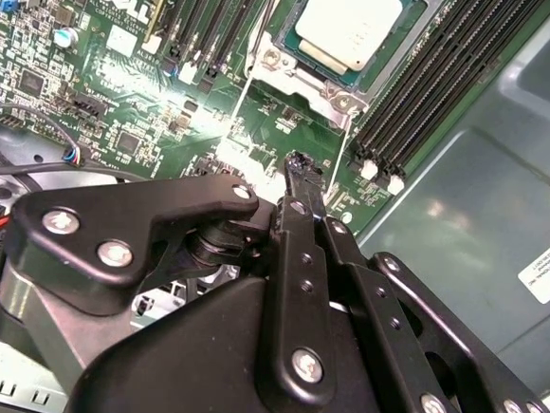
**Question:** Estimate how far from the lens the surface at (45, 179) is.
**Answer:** 24.8 centimeters

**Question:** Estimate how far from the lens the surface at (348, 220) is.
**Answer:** 25.7 centimeters

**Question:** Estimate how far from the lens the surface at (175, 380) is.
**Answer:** 5.7 centimeters

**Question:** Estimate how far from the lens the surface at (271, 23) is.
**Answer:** 18.9 centimeters

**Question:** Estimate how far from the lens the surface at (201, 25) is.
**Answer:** 18.7 centimeters

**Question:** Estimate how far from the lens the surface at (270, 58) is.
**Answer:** 19.5 centimeters

